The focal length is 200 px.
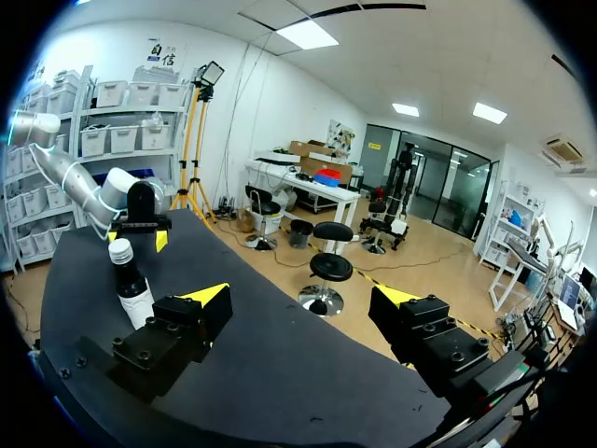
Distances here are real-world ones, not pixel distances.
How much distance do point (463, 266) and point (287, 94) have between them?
3791 mm

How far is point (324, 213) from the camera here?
10.963 feet

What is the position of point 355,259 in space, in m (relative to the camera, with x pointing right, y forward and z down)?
(0.579, 2.115, 0.407)

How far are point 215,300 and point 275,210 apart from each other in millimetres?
1875

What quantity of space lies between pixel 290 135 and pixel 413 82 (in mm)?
2138

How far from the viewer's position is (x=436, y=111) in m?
2.553

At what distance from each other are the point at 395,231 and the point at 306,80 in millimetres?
2750

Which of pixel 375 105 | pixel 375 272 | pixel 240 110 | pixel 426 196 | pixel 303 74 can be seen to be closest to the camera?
pixel 375 272

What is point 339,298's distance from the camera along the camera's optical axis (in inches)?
57.68

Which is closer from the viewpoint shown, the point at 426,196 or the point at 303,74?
the point at 303,74

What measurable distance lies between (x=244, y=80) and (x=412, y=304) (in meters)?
2.794

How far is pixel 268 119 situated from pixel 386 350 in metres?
2.971

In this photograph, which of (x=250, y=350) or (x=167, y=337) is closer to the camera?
(x=167, y=337)

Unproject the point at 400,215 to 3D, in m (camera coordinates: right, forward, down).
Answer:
(1.476, 2.748, -0.126)

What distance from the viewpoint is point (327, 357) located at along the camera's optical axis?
30.9 cm

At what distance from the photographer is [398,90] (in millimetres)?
2395

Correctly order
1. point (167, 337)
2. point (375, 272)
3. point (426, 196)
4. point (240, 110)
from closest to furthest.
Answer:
point (167, 337) → point (375, 272) → point (240, 110) → point (426, 196)

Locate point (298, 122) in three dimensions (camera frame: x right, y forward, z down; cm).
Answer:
(-9.7, 293.9, -165.4)

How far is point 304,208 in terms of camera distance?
3.335 meters

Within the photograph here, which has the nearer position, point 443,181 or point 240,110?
point 240,110

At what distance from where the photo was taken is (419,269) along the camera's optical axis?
81.98 inches

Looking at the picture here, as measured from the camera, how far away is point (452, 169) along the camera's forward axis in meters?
3.412

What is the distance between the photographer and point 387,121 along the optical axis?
4.189m
